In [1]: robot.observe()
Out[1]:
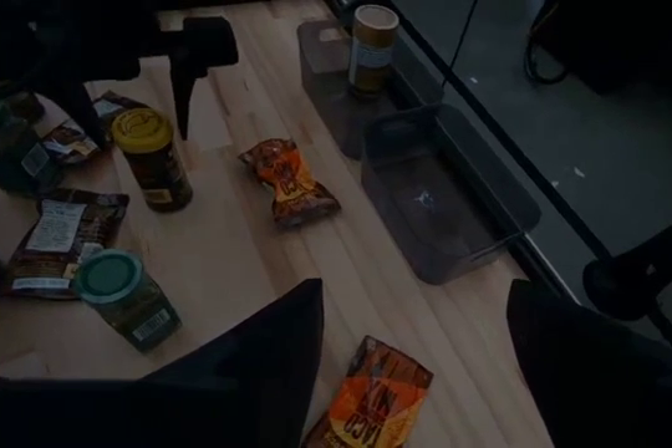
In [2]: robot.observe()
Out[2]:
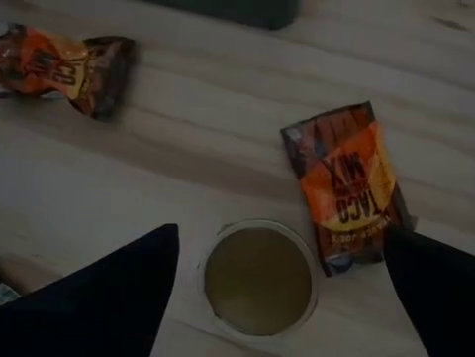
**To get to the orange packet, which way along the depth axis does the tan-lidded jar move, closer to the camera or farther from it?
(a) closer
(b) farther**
b

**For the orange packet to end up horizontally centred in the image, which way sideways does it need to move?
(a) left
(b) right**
a

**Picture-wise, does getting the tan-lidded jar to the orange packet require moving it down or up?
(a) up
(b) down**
a

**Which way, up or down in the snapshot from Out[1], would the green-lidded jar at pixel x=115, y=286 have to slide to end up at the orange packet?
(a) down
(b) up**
a

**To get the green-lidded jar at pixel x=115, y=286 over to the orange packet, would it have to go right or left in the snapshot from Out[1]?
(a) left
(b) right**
b

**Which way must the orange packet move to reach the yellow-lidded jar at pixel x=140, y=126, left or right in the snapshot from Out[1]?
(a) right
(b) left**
b

